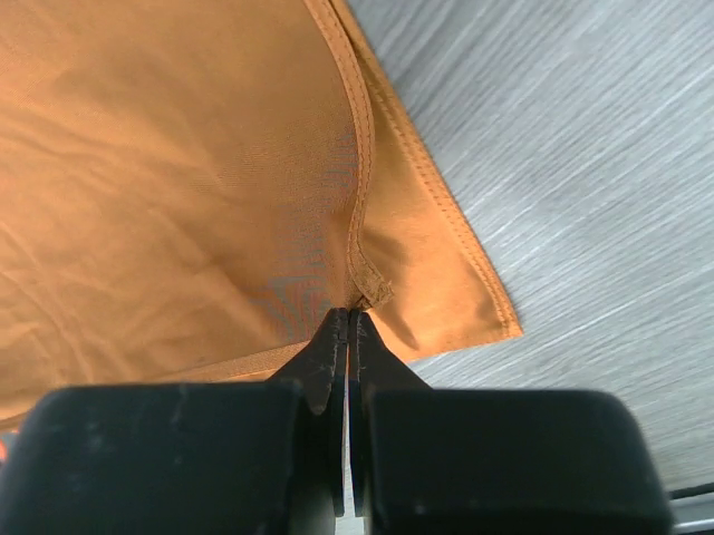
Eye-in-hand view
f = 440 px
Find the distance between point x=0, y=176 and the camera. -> 7.9 in
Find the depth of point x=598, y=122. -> 6.0 in
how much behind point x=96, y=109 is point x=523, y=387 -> 2.9 in
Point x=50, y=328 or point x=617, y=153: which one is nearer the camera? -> Point x=617, y=153
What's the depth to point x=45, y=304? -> 9.9 in
